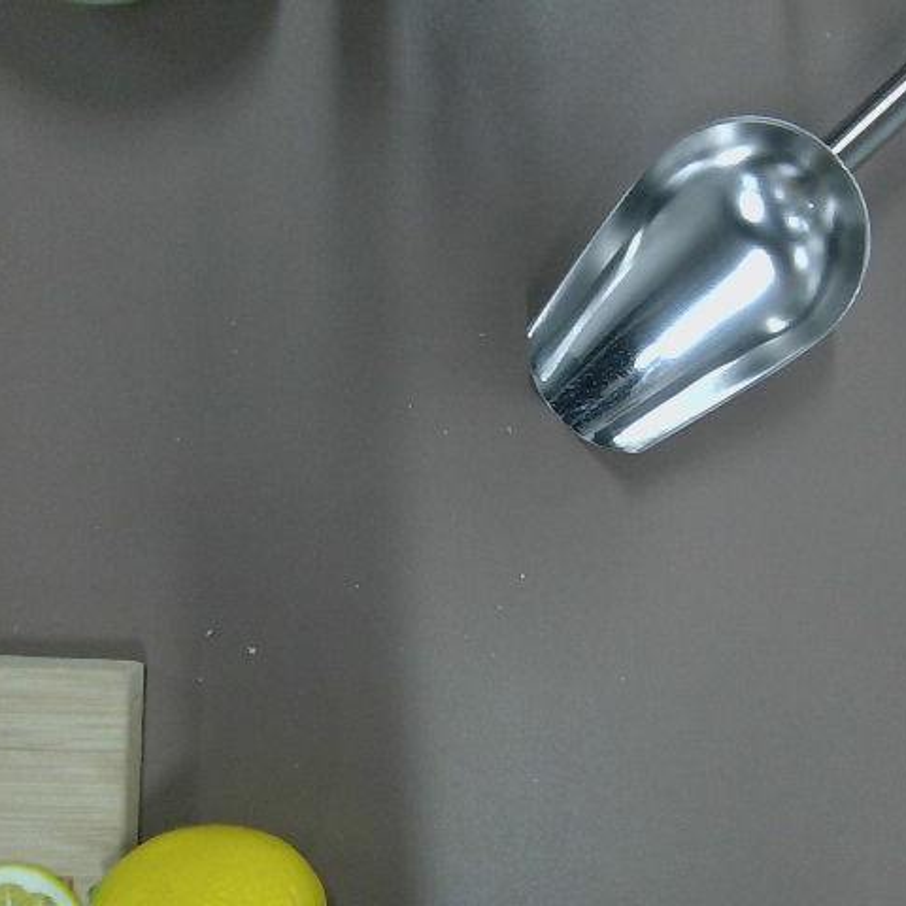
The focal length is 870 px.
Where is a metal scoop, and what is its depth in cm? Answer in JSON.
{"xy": [725, 265], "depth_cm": 35.8}
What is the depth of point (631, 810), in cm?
37.5
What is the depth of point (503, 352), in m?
0.377
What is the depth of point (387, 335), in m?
0.375
